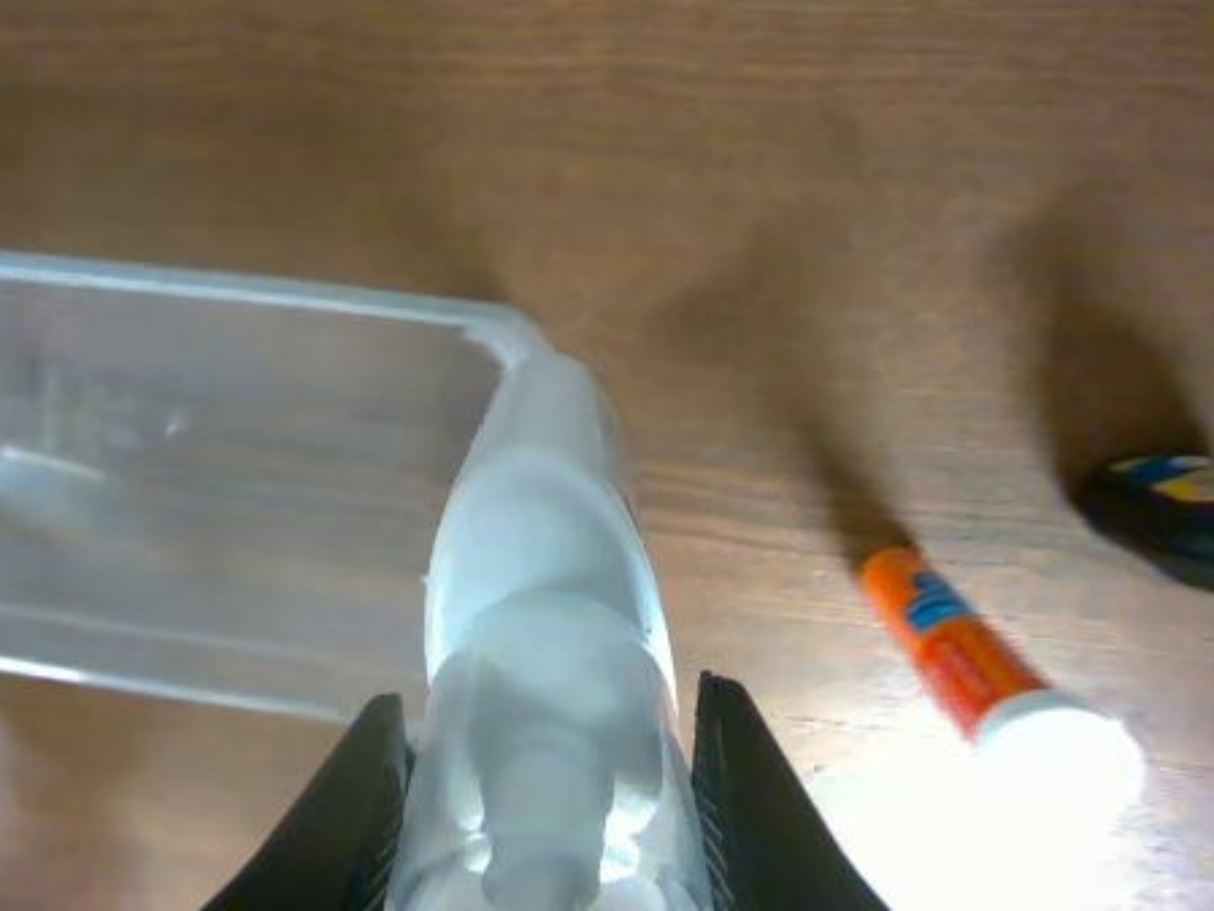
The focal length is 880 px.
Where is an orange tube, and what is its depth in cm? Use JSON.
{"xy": [977, 671], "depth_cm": 24.2}
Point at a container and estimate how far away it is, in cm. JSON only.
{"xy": [74, 469], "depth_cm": 37.9}
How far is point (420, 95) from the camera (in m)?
0.332
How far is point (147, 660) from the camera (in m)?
0.391
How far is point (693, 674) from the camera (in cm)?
36.1
